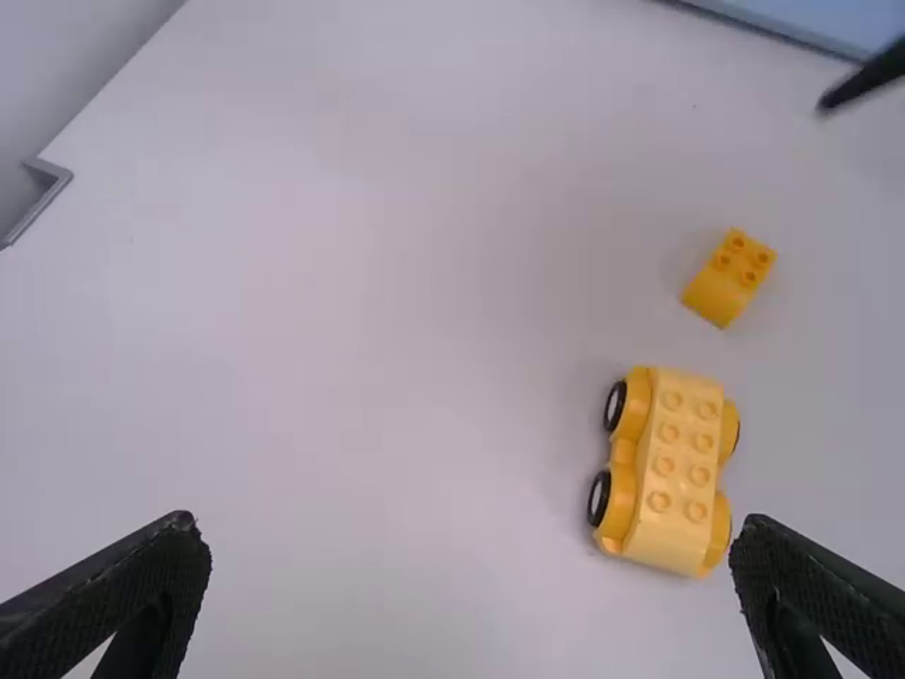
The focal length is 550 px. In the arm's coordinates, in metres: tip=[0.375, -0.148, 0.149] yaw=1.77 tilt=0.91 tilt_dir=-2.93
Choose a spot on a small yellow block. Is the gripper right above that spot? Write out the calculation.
Small yellow block: pixel (728, 277)
Spot straight below the gripper: (474, 590)
Gap right in the image ≈ 0.146 m
Gap up in the image ≈ 0.159 m
Image right, in the arm's axes = (cos(yaw), sin(yaw)) = (cos(1.77), sin(1.77)) = (-0.198, 0.980)
Image up, in the arm's axes = (-sin(yaw), cos(yaw)) = (-0.980, -0.198)
Move = gap right × image right + gap up × image up = 0.146 × (-0.198, 0.980) + 0.159 × (-0.980, -0.198) = (-0.185, 0.112) m
Goal = tip + move = (0.375, -0.148) + (-0.185, 0.112) = (0.190, -0.036) m
Distance to move = √((-0.185)² + 0.112²) = 0.216 m
Lined up (within 0.02 m)? 0.216 ≥ 0.02, so no
